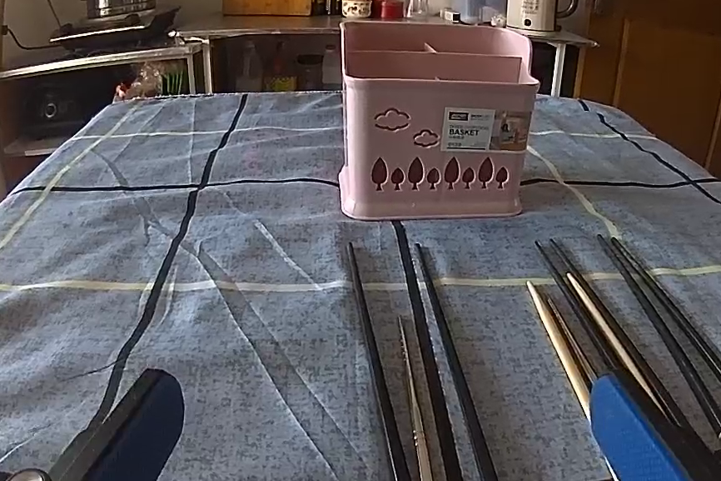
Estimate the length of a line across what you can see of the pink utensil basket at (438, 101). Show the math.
Real size ≈ 14.0 cm
Opposite edges: (344, 119), (529, 121)
Size in the image = √((529 − 344)² + (121 − 119)²) = 185 px
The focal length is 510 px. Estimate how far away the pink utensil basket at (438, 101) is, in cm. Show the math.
Depth = focal length × real size / size in the image = 510 × 14.0 / 185 = 38.6 cm
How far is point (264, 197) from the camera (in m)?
0.41
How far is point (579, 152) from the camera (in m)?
0.54
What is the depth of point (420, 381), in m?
0.25
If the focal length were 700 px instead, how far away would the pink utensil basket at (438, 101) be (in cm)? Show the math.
Depth = focal length × real size / size in the image = 700 × 14.0 / 185 = 53.0 cm
